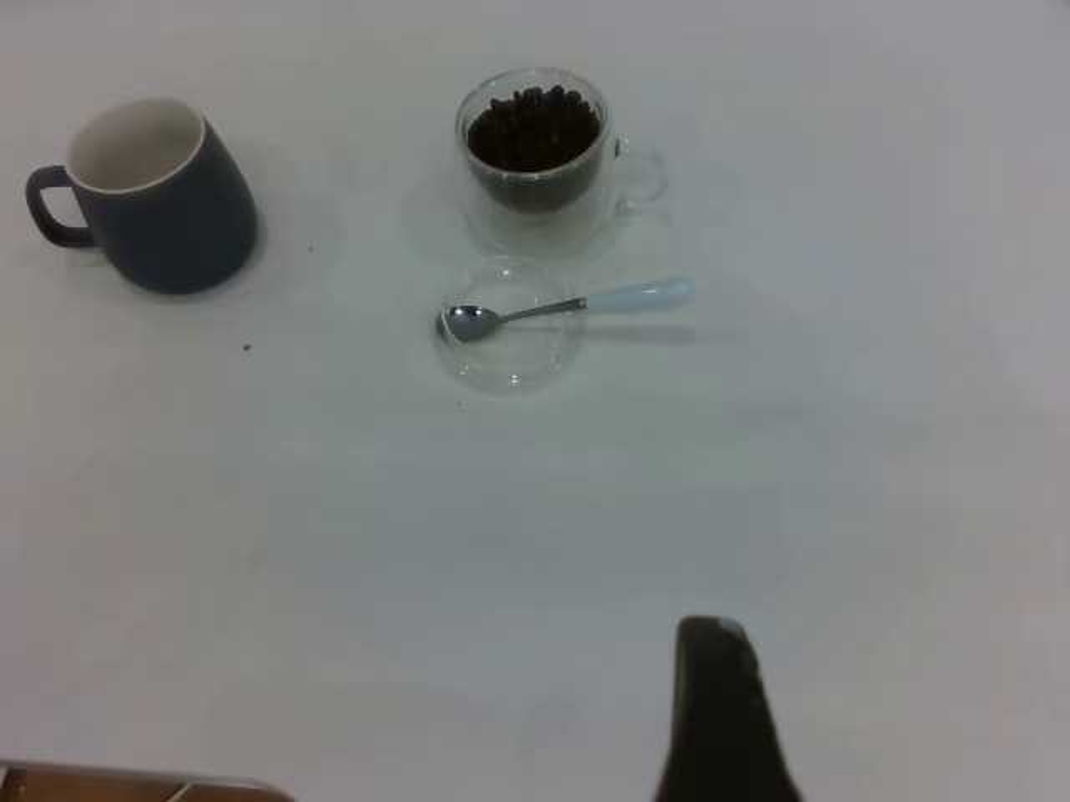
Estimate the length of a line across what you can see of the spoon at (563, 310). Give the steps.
Physical span ≈ 13.9 cm
Edges: (449, 326), (689, 294)
Apparent span = √((689 - 449)² + (326 - 294)²) = 242 px
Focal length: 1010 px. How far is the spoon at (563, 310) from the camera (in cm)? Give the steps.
Depth = focal length · physical span / apparent span = 1010 · 13.9 / 242 = 58.0 cm
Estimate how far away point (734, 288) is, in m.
0.58
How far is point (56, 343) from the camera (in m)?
0.60
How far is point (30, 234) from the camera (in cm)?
64.9
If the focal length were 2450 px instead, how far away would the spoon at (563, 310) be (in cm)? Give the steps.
Depth = focal length · physical span / apparent span = 2450 · 13.9 / 242 = 140.7 cm
